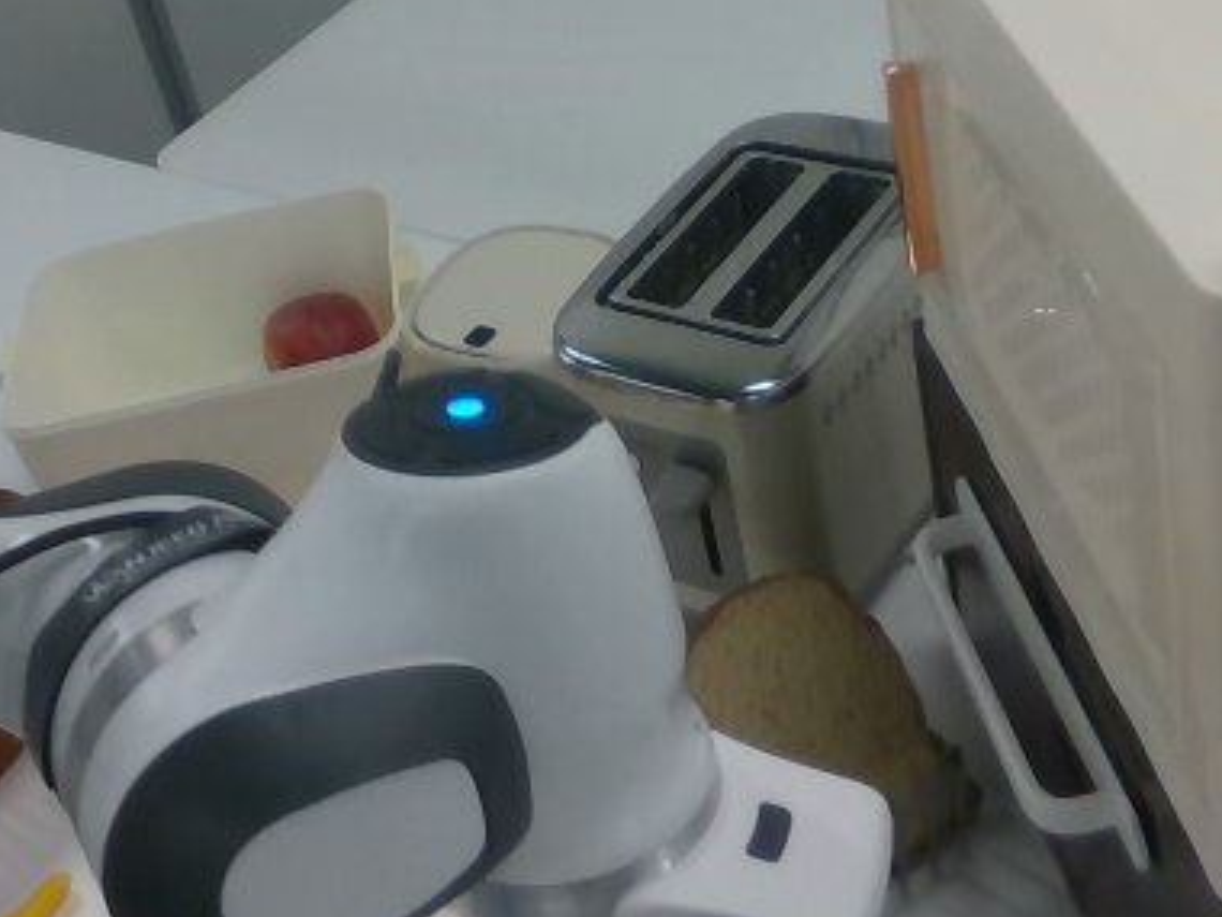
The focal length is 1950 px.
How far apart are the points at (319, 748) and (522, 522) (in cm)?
7.5
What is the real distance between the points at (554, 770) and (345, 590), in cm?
8.0
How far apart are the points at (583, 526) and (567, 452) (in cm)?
2.0
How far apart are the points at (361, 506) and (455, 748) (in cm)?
6.5
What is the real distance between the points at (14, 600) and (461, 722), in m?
0.153
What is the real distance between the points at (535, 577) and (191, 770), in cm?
9.9
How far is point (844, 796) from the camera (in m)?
0.577
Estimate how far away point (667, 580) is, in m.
0.540
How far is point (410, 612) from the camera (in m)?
0.500
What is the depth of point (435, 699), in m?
0.498
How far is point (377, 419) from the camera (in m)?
0.528
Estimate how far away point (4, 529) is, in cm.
58.0
